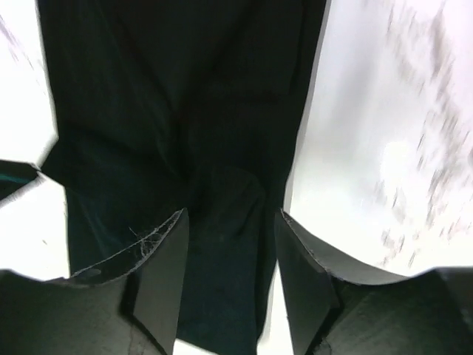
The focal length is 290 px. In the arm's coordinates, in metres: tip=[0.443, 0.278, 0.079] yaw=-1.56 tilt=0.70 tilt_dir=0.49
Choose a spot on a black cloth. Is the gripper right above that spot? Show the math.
Black cloth: at (179, 95)
Going straight down, the gripper lands at: (260, 189)
Error right in the picture ≈ -0.057 m
Error up in the picture ≈ 0.063 m
Picture right, in the arm's axes = (cos(yaw), sin(yaw)) = (cos(-1.56), sin(-1.56)) = (0.011, -1.000)
Picture up, in the arm's axes = (-sin(yaw), cos(yaw)) = (1.000, 0.011)
Move = error right × picture right + error up × picture up = -0.057 × (0.011, -1.000) + 0.063 × (1.000, 0.011) = (0.062, 0.058) m
Goal = tip + move = (0.443, 0.278) + (0.062, 0.058) = (0.505, 0.336) m
Distance to move = √(0.062² + 0.058²) = 0.085 m
Lined up (within 0.02 m)? 0.085 ≥ 0.02, so no
